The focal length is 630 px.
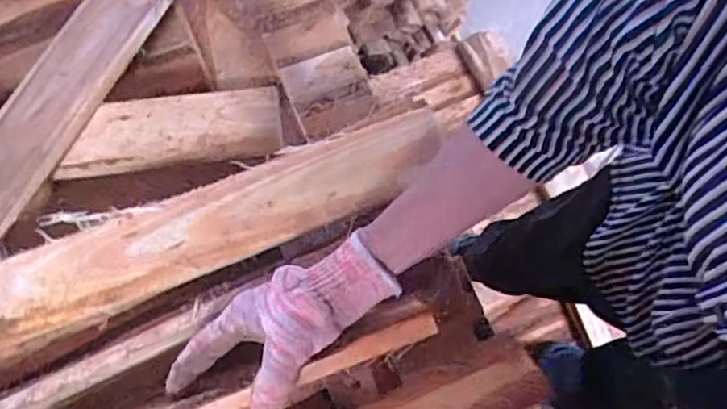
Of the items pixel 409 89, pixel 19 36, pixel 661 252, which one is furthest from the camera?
pixel 409 89

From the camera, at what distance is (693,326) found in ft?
1.487

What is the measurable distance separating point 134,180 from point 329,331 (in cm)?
29.8

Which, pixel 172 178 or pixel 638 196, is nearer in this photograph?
pixel 638 196

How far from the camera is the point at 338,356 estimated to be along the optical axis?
1.491 ft

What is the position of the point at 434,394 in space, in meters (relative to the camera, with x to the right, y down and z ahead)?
(0.056, 0.151, 0.495)

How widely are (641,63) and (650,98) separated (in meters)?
0.031

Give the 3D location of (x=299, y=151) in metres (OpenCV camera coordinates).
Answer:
(-0.053, -0.044, 0.529)

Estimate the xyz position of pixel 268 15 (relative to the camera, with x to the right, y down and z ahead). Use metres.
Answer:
(-0.102, -0.201, 0.694)

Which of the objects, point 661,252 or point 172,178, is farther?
point 172,178

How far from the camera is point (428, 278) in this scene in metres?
0.573

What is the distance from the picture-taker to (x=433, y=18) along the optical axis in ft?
5.390

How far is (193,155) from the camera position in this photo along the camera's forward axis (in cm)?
58.7

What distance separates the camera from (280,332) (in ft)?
1.433

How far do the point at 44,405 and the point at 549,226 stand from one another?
543mm

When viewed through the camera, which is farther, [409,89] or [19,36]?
[409,89]

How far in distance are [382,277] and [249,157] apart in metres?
0.203

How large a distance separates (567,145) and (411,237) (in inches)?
4.79

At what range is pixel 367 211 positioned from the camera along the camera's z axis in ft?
1.725

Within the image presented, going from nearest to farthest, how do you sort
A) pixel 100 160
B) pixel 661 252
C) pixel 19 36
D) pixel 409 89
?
1. pixel 661 252
2. pixel 100 160
3. pixel 19 36
4. pixel 409 89

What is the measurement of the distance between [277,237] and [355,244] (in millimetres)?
81

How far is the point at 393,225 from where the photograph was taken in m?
0.448

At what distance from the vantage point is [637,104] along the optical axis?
408 mm
